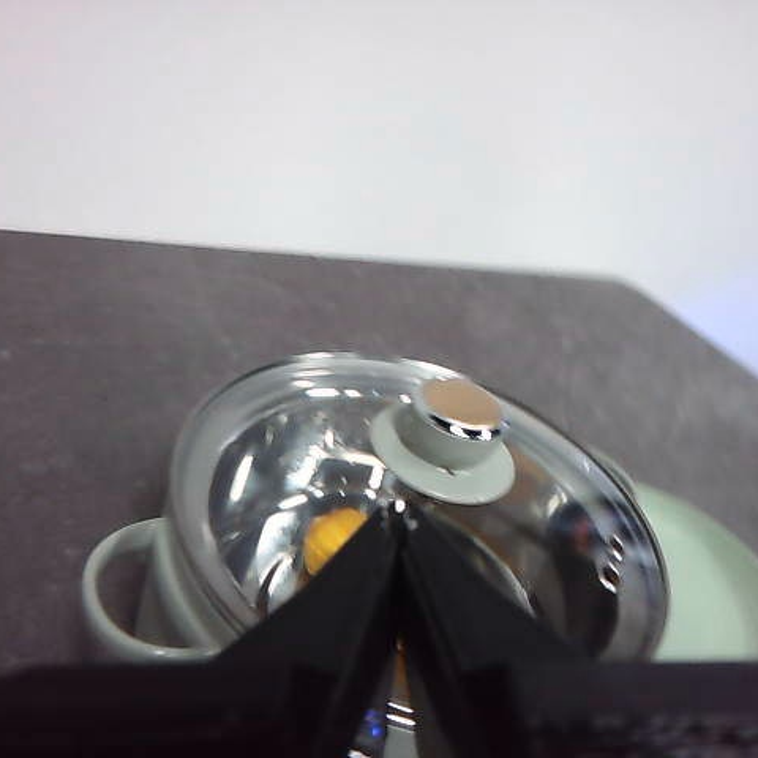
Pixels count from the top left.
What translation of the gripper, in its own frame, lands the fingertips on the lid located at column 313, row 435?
Left by 48 millimetres, then down by 100 millimetres, then forward by 256 millimetres
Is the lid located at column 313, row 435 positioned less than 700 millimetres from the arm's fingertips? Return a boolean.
True
